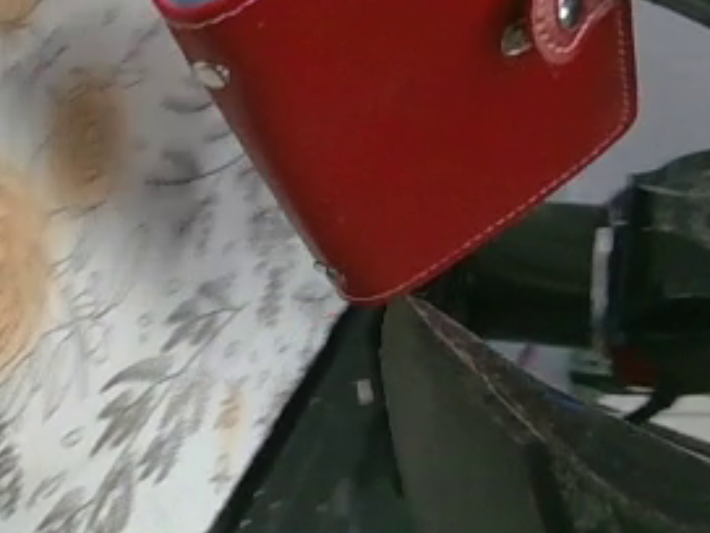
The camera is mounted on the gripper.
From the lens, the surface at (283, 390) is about 31 cm away.
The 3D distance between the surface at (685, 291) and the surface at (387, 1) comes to 25 cm.
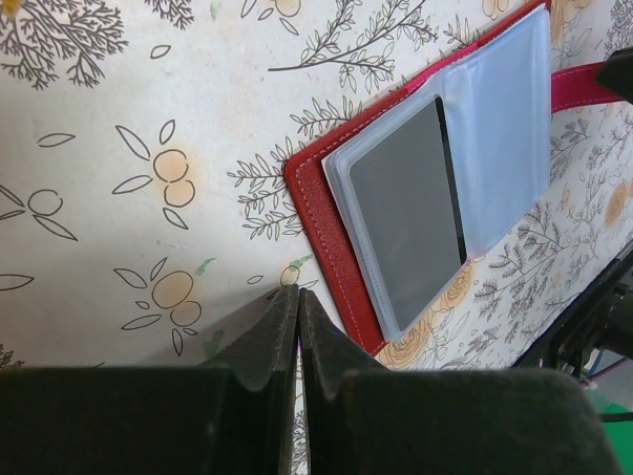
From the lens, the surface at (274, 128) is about 13 cm away.
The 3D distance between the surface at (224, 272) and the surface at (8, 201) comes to 6 cm.
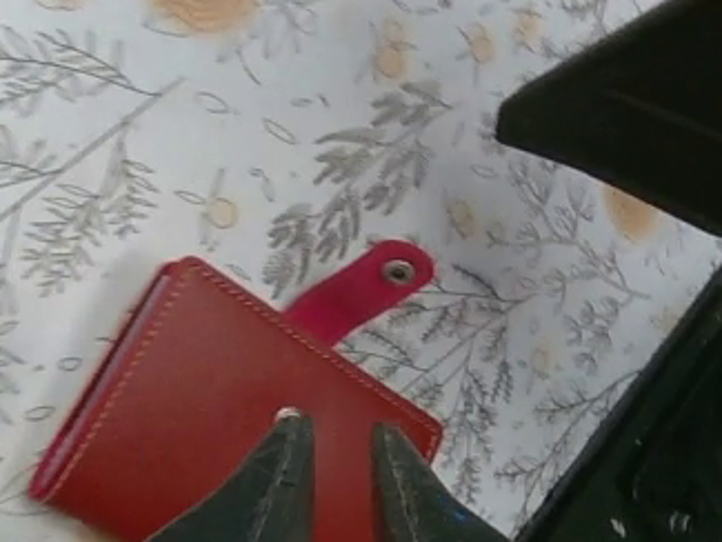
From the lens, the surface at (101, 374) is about 24 cm away.
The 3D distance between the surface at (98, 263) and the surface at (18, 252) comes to 2 cm.
